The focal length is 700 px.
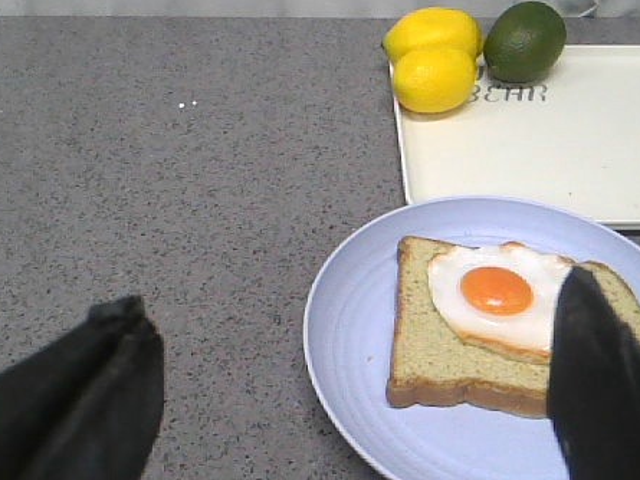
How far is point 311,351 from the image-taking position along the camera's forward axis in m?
0.378

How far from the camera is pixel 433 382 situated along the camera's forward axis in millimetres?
370

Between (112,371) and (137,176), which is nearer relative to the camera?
(112,371)

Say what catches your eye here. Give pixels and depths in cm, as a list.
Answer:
- plate (373, 372): 39.7 cm

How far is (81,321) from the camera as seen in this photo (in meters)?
0.439

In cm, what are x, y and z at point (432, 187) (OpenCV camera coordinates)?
(8.4, -3.9, 52.2)

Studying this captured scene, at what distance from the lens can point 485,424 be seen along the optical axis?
0.374 meters

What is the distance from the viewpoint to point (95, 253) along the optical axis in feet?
1.584

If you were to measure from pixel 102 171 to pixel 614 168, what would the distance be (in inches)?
15.51

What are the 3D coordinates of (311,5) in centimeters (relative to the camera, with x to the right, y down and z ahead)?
(-0.9, -25.2, 74.5)

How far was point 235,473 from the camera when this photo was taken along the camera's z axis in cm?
36.2

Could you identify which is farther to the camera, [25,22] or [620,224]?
[25,22]

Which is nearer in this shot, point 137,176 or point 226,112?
point 137,176

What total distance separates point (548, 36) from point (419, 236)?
0.266m

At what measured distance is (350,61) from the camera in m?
0.679

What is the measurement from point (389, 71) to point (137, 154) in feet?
0.815

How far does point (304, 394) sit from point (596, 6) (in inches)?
22.57

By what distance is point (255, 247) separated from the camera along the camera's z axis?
1.585 ft
